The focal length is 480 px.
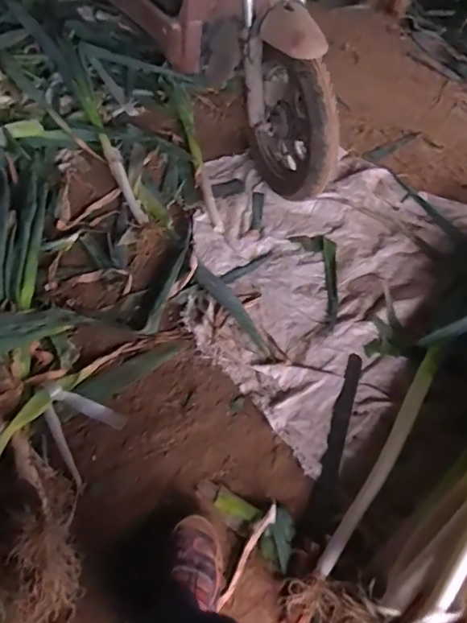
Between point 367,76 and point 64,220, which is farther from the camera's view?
point 367,76

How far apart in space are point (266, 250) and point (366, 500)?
1.867 feet

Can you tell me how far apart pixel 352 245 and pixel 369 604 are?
28.42 inches

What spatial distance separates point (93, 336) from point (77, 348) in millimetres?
42

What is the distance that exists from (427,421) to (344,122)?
894mm

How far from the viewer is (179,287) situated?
3.309 feet

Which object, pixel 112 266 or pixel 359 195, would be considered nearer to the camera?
pixel 112 266

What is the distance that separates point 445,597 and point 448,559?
48 mm

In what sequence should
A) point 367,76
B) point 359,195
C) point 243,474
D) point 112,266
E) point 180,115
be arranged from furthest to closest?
point 367,76 → point 180,115 → point 359,195 → point 112,266 → point 243,474

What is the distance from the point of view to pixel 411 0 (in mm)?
1720

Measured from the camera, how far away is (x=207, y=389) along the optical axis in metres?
0.879

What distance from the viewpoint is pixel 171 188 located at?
1178 millimetres

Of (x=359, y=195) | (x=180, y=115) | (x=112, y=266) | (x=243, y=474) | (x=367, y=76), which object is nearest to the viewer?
(x=243, y=474)

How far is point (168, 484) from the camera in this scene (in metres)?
0.777

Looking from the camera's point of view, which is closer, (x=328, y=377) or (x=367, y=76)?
(x=328, y=377)

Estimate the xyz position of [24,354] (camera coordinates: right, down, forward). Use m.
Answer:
(-0.369, 0.076, 0.853)

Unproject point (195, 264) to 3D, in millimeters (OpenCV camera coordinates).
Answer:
(-82, -100, 1029)

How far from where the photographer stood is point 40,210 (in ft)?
3.546

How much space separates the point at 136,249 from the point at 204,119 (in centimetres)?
52.3

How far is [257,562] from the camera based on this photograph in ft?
2.348

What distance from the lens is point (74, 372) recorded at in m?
0.872

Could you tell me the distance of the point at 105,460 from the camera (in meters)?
0.791

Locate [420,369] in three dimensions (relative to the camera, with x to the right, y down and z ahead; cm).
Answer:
(35.4, 11.0, 91.2)
